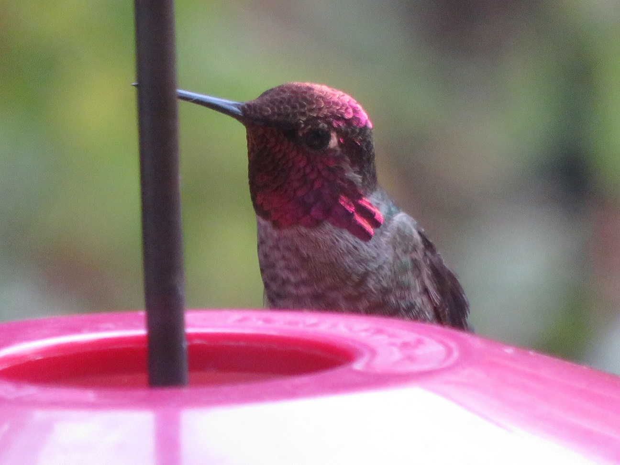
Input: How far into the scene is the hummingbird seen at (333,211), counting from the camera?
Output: 0.168m
